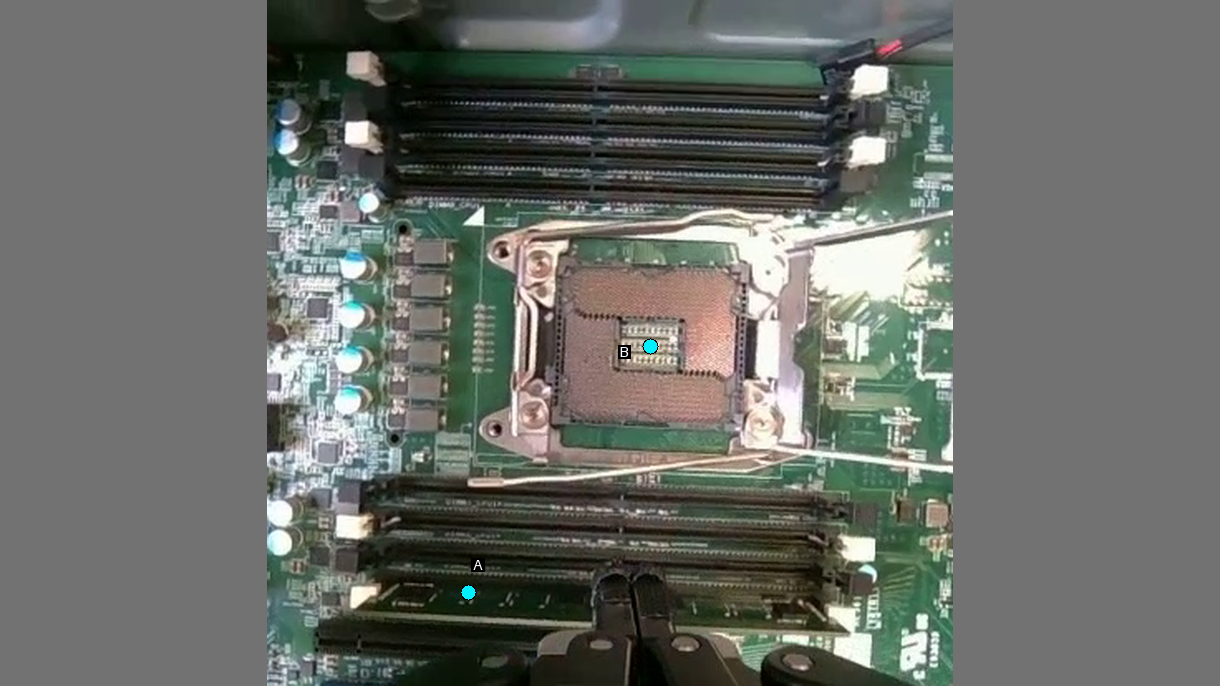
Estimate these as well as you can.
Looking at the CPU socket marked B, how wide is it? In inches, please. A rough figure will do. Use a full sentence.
To fit around the CPU socket marked B, the fingers should spread 2in.

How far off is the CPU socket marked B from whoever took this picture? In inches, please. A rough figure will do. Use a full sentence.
The range from the camera to the CPU socket marked B is 8in.

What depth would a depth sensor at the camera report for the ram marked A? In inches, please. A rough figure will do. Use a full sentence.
The distance from the camera to the ram marked A is 8in.

